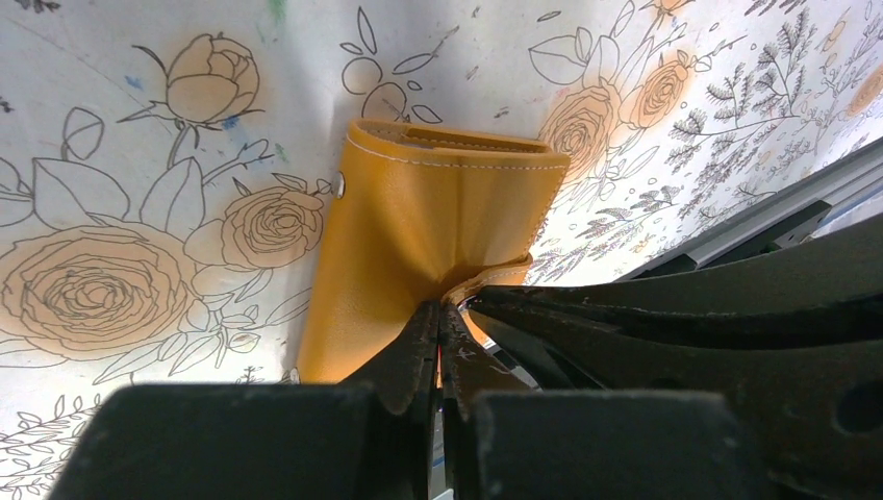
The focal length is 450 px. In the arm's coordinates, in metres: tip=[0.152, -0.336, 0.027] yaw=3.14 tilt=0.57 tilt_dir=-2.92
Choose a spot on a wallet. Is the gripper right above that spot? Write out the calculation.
Wallet: at (446, 192)
Where the gripper would land: (412, 279)
Gap right in the picture ≈ 0.003 m
Gap up in the picture ≈ 0.047 m
Picture right, in the arm's axes = (cos(yaw), sin(yaw)) = (cos(3.14), sin(3.14)) = (-1.000, 0.002)
Picture up, in the arm's axes = (-sin(yaw), cos(yaw)) = (-0.002, -1.000)
Move = gap right · picture right + gap up · picture up = 0.003 · (-1.000, 0.002) + 0.047 · (-0.002, -1.000) = (-0.003, -0.047) m
Goal = tip + move = (0.152, -0.336) + (-0.003, -0.047) = (0.149, -0.383) m
Distance to move = √((-0.003)² + (-0.047)²) = 0.047 m
Lined up (within 0.02 m)? 0.047 ≥ 0.02, so no
